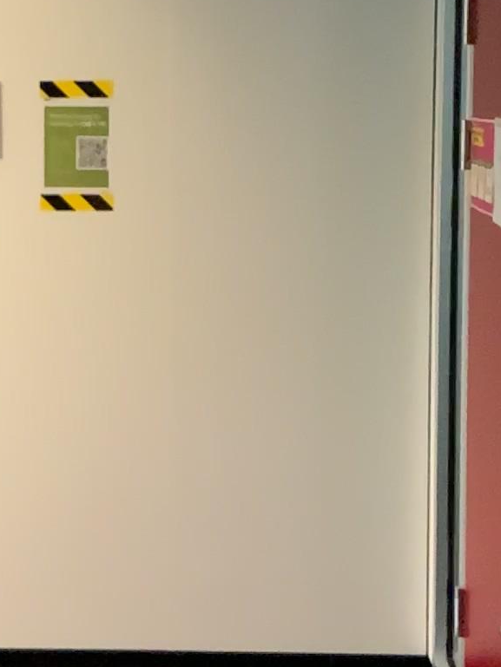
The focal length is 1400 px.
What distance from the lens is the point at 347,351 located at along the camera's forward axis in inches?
157

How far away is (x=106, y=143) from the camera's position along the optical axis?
12.7 ft

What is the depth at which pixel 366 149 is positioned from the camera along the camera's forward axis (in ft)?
12.8

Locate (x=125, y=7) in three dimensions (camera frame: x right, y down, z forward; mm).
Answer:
(-347, -908, 3818)

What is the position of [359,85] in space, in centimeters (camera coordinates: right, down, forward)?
(31, -69, 387)

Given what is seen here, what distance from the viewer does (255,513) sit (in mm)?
4062

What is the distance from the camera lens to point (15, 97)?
3863 millimetres

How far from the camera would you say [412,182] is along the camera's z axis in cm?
391

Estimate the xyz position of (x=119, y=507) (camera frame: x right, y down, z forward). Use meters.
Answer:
(-0.37, 0.49, 4.06)

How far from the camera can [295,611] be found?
13.5ft

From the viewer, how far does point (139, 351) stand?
398cm

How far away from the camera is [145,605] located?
4099 millimetres
